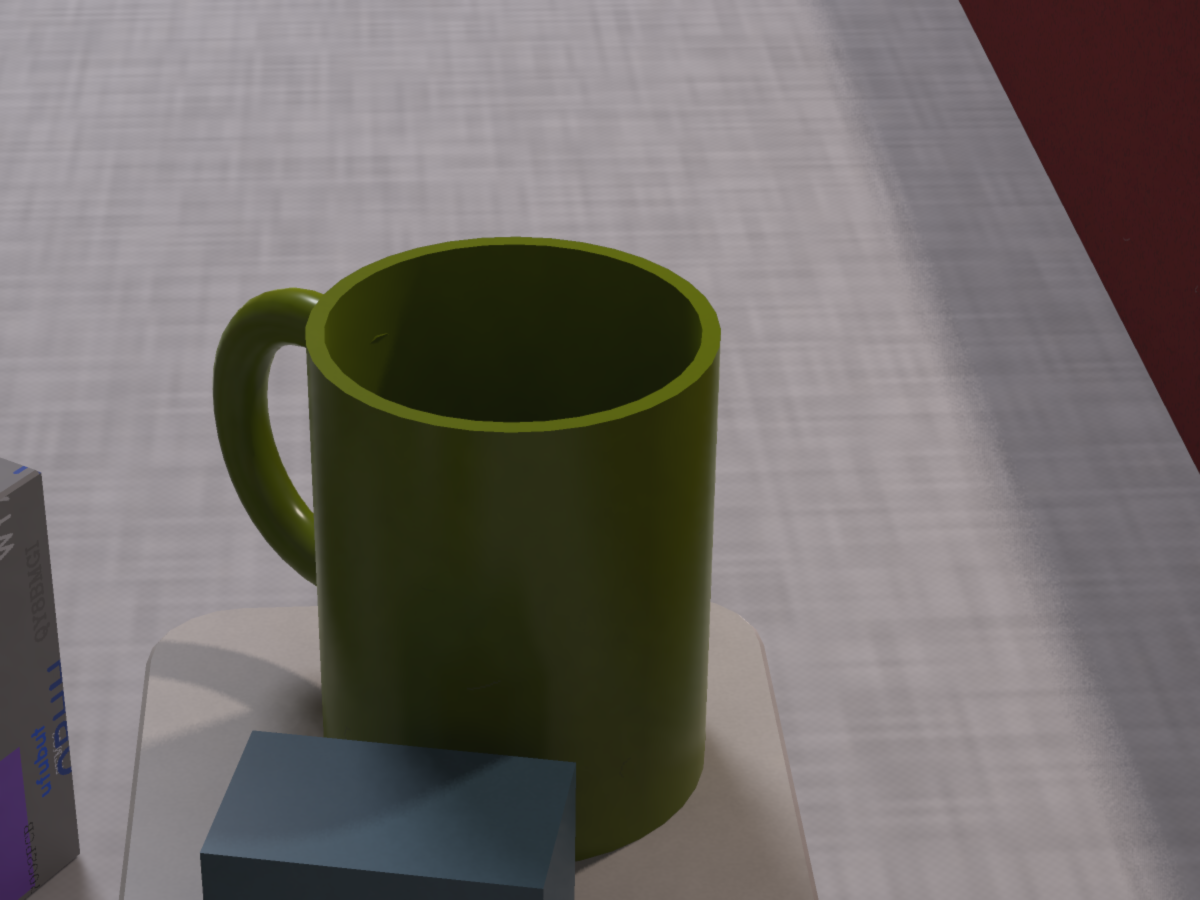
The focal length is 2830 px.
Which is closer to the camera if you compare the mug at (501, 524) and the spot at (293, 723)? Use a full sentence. Weighing the mug at (501, 524) against the spot at (293, 723) for camera distance, the nearer is the mug at (501, 524).
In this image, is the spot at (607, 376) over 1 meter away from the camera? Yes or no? no
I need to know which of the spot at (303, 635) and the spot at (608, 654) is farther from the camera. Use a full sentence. Of the spot at (303, 635) and the spot at (608, 654), the camera is farther from the spot at (303, 635).
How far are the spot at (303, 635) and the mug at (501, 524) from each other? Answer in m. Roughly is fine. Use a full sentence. distance from the spot at (303, 635) to the mug at (501, 524) is roughly 0.10 meters
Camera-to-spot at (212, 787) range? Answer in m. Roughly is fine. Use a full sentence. The camera is separated from the spot at (212, 787) by 0.49 meters.
